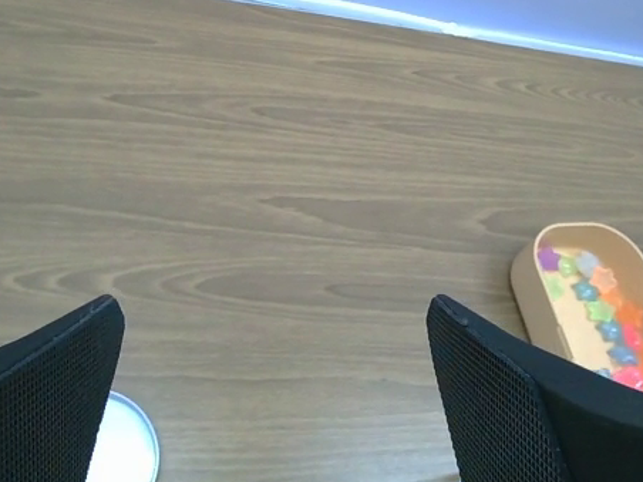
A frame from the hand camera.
The orange tray at (598, 310) lies at roughly 457 mm from the camera.
Point (39, 27) lies at roughly 474 mm from the camera.
The round white lid at (114, 468) lies at roughly 319 mm from the camera.
